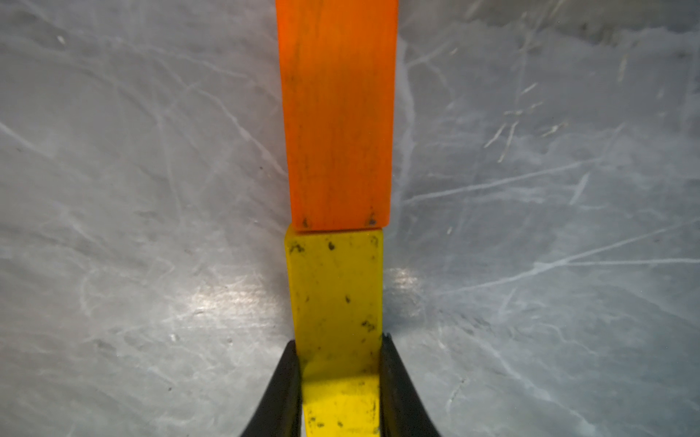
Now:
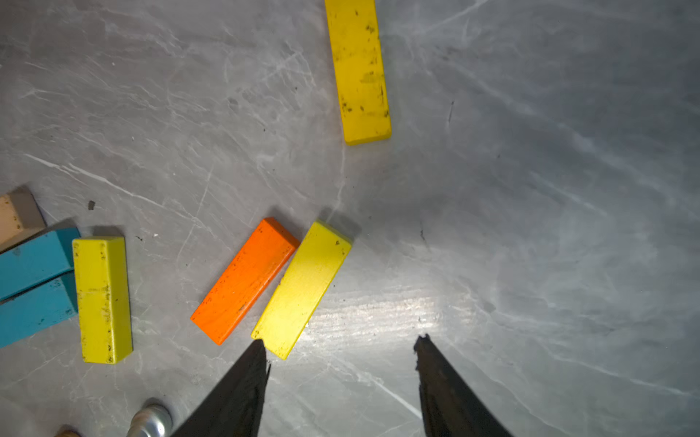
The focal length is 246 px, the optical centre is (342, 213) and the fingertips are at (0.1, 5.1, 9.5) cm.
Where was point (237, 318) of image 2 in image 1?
out of view
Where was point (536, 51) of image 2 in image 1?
[580, 338]
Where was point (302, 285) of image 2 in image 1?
out of view
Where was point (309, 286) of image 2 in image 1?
out of view
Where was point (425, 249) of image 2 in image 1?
out of view
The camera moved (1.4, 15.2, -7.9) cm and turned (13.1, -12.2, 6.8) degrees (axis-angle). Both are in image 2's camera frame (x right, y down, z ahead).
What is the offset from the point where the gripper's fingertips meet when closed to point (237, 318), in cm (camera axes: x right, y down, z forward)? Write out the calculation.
Match in image 1: out of view, so can't triangulate
Depth ≈ 17.3 cm
Right of the camera ≈ -7.4 cm
Down from the camera ≈ 6.9 cm
From the fingertips = (right, down, depth) - fingertips = (-7.4, 6.9, 17.3) - (0.1, 5.1, 9.5) = (-7.5, 1.8, 7.8) cm
Between the fingers? no
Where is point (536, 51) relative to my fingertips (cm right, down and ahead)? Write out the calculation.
Match in image 1: (580, 338)
Lens distortion: small
Without the rotation = (580, 338) rotated by (-13.1, 12.2, -6.8) degrees = (805, 430)
Disparity in y = 430 - 51 = 379 px
Pixels from centre = 430 - 213 = 217 px
Depth = (focal length * move down - pixels from centre * move ahead) / disparity = (246 * 15.2 - 217 * (-7.9)) / 379 = (3739.2 - (-1714.3)) / 379 = 5453.5 / 379 = 14.4 cm
Right of the camera ≈ 11.4 cm
Down from the camera ≈ -8.9 cm
From the fingertips = (right, down, depth) - fingertips = (11.4, -8.9, 14.4) - (0.1, 5.1, 9.5) = (11.3, -14.0, 4.9) cm
Between the fingers? no
